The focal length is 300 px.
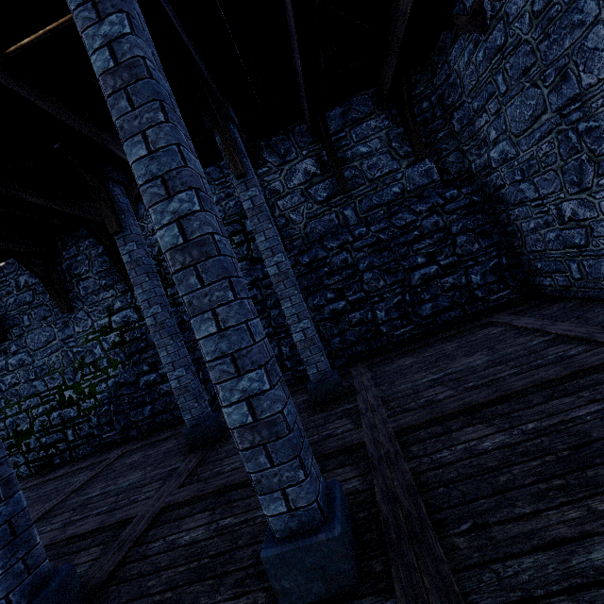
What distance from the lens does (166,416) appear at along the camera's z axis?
7.93 m

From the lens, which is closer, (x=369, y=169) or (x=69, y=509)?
(x=69, y=509)

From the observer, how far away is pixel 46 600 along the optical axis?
235cm

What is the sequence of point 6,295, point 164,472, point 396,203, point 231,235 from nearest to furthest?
point 164,472
point 396,203
point 231,235
point 6,295

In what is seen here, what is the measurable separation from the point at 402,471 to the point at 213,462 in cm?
304

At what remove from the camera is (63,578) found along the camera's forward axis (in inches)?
98.7

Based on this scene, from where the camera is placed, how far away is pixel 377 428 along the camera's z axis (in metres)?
3.57

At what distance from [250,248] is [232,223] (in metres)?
0.82

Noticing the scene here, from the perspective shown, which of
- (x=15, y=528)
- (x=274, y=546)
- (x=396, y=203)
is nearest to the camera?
(x=274, y=546)

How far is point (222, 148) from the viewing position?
523 cm

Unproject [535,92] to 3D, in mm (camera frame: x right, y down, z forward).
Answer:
(3686, -3314, 4766)

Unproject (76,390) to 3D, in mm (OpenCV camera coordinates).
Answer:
(-6388, 2504, 8570)

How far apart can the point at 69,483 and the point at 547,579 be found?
8.22 metres

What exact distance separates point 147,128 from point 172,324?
425 centimetres

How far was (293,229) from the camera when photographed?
7613 mm

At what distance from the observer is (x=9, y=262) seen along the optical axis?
28.3ft

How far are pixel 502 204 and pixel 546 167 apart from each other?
152 centimetres

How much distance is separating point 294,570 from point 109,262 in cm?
877

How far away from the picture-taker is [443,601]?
157 centimetres

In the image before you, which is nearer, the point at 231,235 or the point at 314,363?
the point at 314,363

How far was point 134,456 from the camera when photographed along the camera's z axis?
6527 mm

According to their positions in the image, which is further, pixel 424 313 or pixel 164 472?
pixel 424 313

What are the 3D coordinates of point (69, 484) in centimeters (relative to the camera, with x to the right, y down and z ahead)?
(-487, 382, 632)
